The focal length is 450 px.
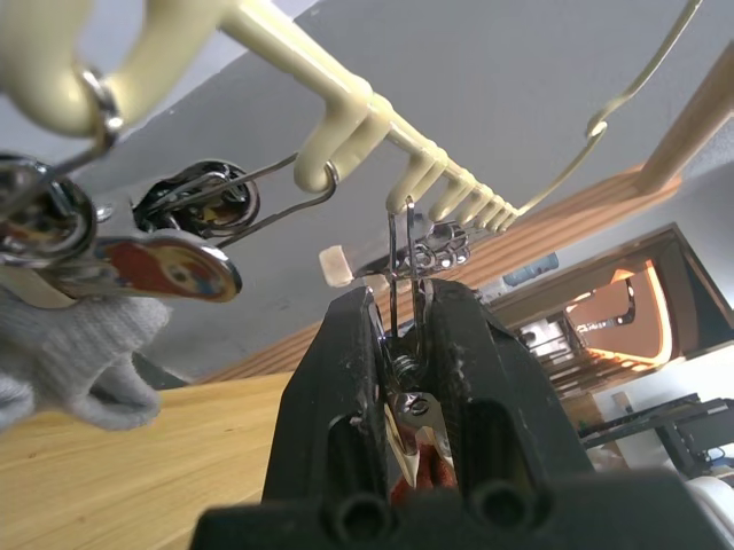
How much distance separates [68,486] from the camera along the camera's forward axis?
10.96 inches

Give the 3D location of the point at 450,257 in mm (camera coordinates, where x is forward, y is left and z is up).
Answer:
(139, -24, 3)

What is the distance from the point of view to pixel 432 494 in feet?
0.179

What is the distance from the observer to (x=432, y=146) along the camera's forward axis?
0.342 ft

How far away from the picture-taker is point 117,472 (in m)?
0.312

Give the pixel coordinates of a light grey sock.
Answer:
(69,356)

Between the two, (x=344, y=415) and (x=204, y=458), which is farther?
(x=204, y=458)

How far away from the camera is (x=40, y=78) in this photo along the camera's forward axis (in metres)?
0.071

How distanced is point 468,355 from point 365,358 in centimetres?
1.7

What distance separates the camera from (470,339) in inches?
2.84

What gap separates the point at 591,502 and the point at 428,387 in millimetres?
41

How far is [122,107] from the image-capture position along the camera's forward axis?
7.9 centimetres

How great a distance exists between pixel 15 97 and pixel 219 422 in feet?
1.316

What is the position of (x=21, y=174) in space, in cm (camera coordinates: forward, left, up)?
(10.9, 8.6, 2.3)

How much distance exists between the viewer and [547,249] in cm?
61.0

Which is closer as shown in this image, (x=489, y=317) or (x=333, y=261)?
(x=489, y=317)

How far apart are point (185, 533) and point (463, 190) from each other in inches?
13.27

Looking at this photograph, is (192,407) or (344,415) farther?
(192,407)
